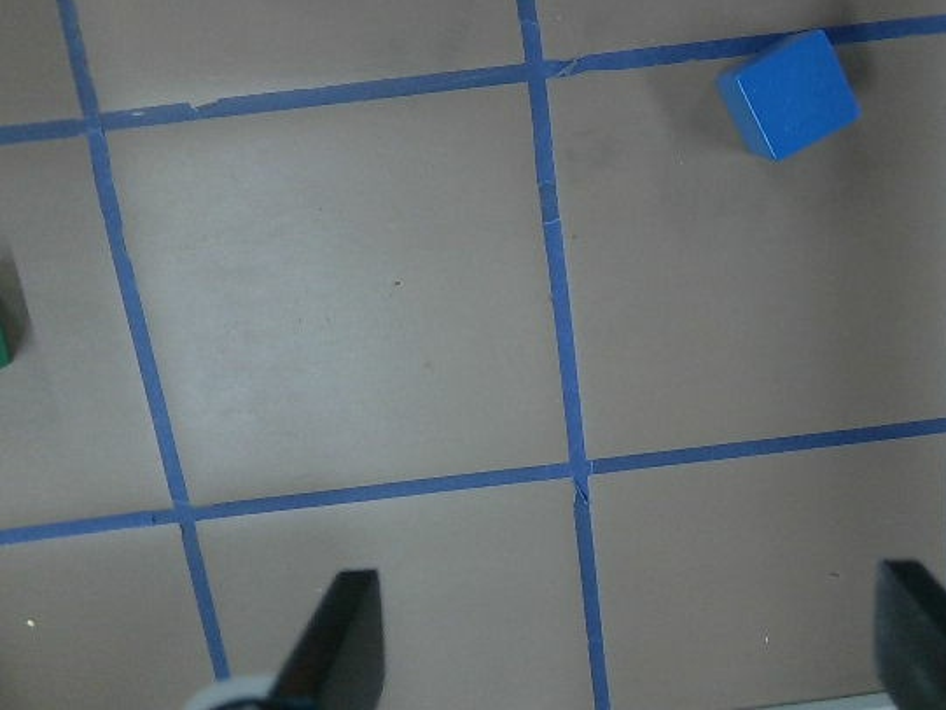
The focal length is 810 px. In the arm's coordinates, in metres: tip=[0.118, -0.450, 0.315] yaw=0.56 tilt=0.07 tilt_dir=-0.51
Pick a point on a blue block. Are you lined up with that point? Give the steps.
Blue block: pixel (791, 97)
Spot straight below the gripper: (568, 300)
Offset right in the image ≈ 0.113 m
Offset up in the image ≈ 0.110 m
Image right, in the arm's axes = (cos(yaw), sin(yaw)) = (cos(0.56), sin(0.56)) = (0.847, 0.531)
Image up, in the arm's axes = (-sin(yaw), cos(yaw)) = (-0.531, 0.847)
Move = offset right * image right + offset up * image up = 0.113 * (0.847, 0.531) + 0.110 * (-0.531, 0.847) = (0.037, 0.153) m
Target = tip + move = (0.118, -0.450) + (0.037, 0.153) = (0.155, -0.297) m
Length of the move = sqrt(0.037^2 + 0.153^2) = 0.157 m
Lined up (within 0.02 m)? 0.157 >= 0.02, so no
